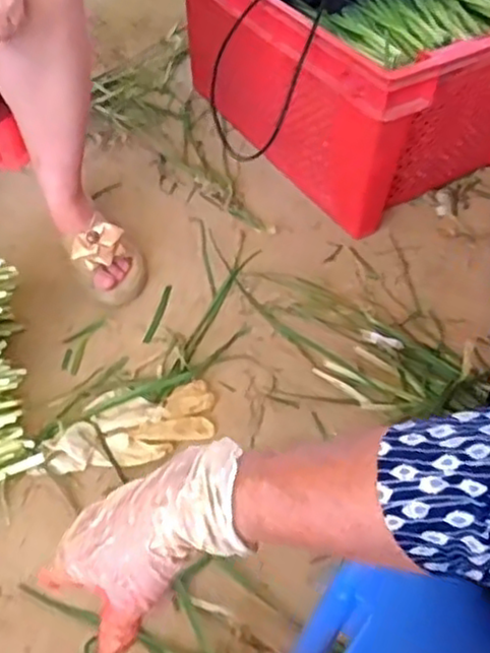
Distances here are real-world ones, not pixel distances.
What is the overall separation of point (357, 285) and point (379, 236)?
12.1cm

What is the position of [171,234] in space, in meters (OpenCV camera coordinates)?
(-0.119, -0.151, 1.118)

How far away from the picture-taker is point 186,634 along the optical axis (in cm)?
75.1

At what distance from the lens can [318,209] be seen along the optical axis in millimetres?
1175

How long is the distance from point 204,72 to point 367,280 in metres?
0.545

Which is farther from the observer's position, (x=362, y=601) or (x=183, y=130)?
(x=183, y=130)

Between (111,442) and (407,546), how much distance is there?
53.8cm

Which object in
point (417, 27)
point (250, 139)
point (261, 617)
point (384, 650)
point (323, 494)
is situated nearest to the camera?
point (323, 494)

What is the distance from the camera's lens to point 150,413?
0.894m

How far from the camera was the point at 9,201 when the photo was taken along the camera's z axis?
3.772 ft

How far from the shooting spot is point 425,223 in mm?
1155

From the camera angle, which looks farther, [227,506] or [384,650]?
[384,650]

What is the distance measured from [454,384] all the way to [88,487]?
1.523 ft

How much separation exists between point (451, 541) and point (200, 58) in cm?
112.2

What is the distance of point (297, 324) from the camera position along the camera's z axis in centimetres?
101.2

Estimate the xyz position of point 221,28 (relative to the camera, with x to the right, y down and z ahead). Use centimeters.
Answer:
(-4.1, -52.1, 116.8)

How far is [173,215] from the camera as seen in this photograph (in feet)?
3.795

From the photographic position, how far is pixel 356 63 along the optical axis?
89.0cm

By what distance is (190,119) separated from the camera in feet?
4.407

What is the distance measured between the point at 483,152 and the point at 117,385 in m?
0.733

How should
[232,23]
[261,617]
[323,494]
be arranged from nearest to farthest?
[323,494] < [261,617] < [232,23]

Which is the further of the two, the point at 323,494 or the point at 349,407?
the point at 349,407

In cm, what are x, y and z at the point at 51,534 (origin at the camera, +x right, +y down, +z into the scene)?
(-21.2, 21.9, 80.2)
